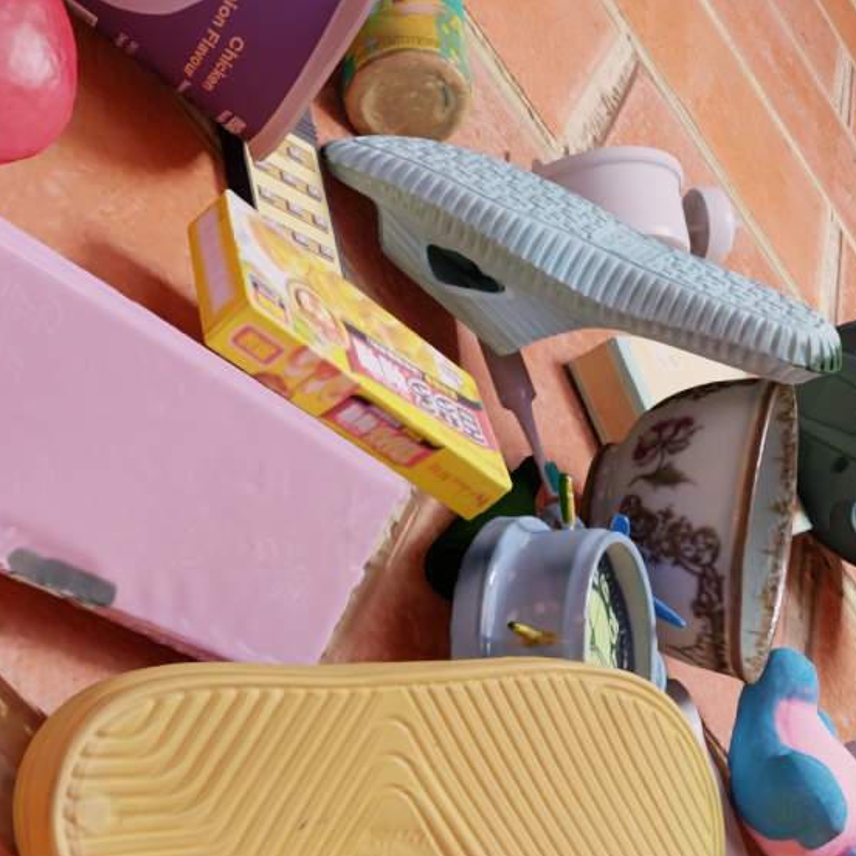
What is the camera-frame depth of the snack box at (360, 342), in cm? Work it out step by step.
Opposite edges: (189, 247), (509, 489)
Real size parallel to the image plane ≈ 16.1 cm
Size in the image = √((509 - 189)² + (489 - 247)²) = 401 px
Focal length ≈ 1420 px
Depth = focal length · real size / size in the image = 1420 · 16.1 / 401 = 57.0 cm
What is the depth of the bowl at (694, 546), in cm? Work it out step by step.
Opposite edges: (744, 378), (744, 683)
Real size parallel to the image plane ≈ 15.8 cm
Size in the image = 683 - 378 = 305 px
Depth = focal length · real size / size in the image = 1420 · 15.8 / 305 = 73.6 cm
